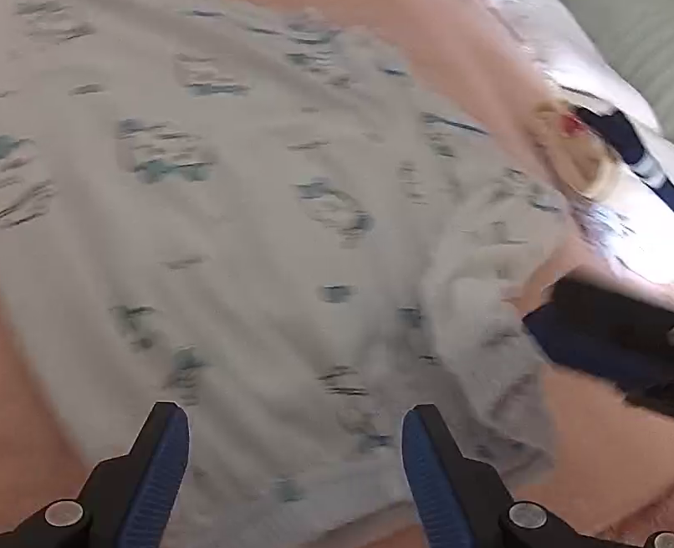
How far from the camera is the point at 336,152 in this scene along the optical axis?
0.801ft

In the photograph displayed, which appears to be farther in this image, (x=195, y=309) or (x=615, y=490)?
(x=615, y=490)

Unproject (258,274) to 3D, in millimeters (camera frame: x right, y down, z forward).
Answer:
(-28, 0, 184)

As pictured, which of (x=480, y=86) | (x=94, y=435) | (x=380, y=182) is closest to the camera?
(x=94, y=435)

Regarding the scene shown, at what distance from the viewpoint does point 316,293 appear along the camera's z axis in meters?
0.193

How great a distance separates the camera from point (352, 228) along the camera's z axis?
22.1 cm

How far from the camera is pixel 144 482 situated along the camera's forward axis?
8.4cm

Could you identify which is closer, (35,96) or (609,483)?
(35,96)

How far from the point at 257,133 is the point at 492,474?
17.9 cm

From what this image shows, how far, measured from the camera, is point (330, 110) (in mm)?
264

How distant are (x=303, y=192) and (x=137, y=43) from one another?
4.30 inches

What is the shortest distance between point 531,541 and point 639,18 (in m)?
1.518

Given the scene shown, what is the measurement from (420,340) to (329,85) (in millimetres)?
151

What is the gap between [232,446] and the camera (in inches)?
5.90

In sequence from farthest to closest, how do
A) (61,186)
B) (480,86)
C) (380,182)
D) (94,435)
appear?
(480,86) → (380,182) → (61,186) → (94,435)

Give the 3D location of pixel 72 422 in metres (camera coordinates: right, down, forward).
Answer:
(-0.074, 0.042, 0.129)

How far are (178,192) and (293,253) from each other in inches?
1.92

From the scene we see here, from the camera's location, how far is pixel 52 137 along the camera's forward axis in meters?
0.167

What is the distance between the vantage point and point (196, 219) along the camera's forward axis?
0.182 meters

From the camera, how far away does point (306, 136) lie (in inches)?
9.44

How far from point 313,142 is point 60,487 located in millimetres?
182

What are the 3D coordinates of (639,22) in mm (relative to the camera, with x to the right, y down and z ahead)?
(837, -681, 1127)
